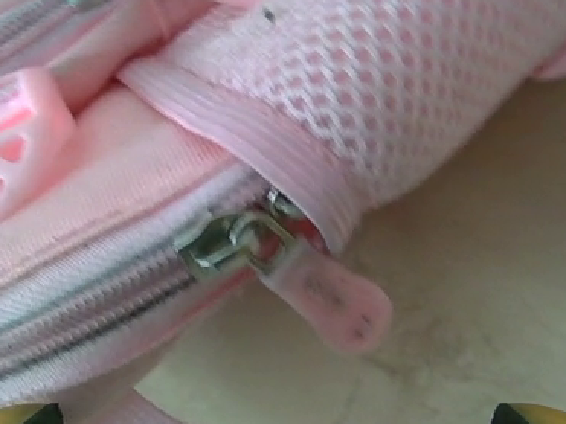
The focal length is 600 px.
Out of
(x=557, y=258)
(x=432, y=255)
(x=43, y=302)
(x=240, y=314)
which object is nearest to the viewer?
(x=43, y=302)

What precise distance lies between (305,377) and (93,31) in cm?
19.0

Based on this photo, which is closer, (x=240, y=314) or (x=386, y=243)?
(x=386, y=243)

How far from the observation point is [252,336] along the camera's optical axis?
31.1 centimetres

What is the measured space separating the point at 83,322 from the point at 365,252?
0.587ft

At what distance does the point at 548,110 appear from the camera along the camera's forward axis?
0.231 m

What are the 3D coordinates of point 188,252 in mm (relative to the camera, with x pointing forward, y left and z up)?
(114, 18, -8)

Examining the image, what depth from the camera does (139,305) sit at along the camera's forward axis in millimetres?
115

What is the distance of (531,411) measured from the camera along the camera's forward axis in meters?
0.087

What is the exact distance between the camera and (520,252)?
0.221 meters

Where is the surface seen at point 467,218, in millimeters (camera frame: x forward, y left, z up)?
(241, -74, -3)

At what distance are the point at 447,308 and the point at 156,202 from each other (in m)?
0.154

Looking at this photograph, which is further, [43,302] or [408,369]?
[408,369]

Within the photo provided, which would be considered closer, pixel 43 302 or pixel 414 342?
pixel 43 302

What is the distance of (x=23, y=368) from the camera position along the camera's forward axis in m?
0.111

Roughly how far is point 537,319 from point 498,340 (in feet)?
0.053

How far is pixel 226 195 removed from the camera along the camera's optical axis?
0.382 feet

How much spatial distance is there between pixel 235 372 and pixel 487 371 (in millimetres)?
139

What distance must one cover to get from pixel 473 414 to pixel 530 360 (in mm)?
28

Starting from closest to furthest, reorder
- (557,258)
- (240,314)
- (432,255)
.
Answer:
1. (557,258)
2. (432,255)
3. (240,314)

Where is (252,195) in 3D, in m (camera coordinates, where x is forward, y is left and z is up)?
(0.118, 0.006, 0.003)

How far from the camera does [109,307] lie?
0.368ft

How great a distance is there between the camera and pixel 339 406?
10.11 inches
